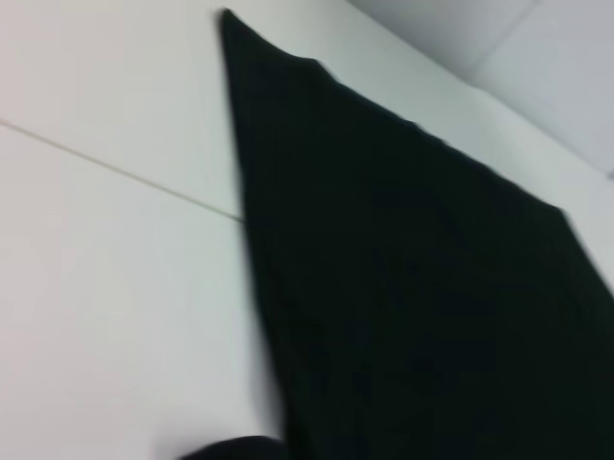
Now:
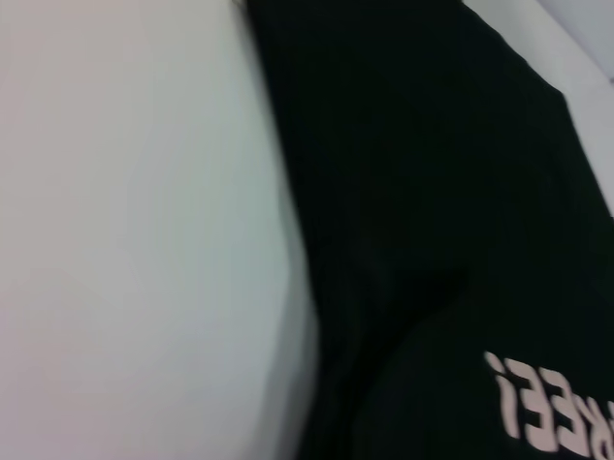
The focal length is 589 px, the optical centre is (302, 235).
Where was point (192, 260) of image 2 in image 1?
out of view
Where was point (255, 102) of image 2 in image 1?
[253, 310]
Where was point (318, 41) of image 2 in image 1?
[310, 227]
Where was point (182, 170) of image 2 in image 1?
[184, 408]
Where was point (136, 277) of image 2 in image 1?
out of view
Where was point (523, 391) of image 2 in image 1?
out of view
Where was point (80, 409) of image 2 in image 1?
out of view
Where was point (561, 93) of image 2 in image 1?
[560, 209]
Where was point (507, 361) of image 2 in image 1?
out of view
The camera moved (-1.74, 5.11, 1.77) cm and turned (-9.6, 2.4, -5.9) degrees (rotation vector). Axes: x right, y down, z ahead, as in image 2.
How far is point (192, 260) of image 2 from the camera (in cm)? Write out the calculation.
Same point in image 1: out of view, so can't triangulate
Estimated depth ≈ 22.1 cm
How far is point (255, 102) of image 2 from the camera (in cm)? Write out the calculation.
Same point in image 1: (253, 310)
Lens distortion: small
Without the rotation = (253, 310) rotated by (9.6, -2.4, 5.9) degrees = (226, 204)
Shift in y = 204 - 102 = 102 px
Pixels from centre = 204 - 235 = -31 px
Depth = (focal length × move down - pixels from centre × move ahead) / shift = (589 × 5.11 - (-31) × 1.77) / 102 = (3009.79 - (-54.87)) / 102 = 3064.66 / 102 = 30.0 cm
